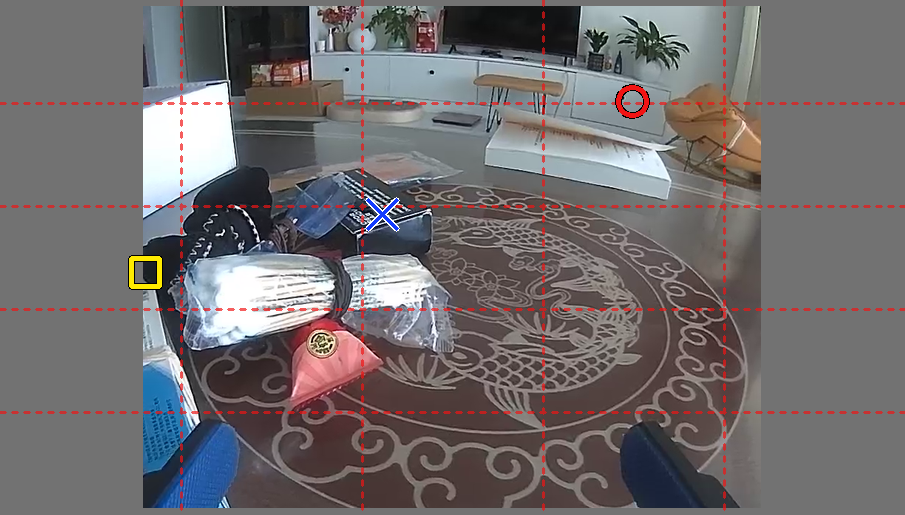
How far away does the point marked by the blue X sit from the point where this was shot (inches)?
11.5 inches

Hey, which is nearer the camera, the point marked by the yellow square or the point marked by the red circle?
the point marked by the yellow square

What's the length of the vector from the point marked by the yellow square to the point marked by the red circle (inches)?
112.1 inches

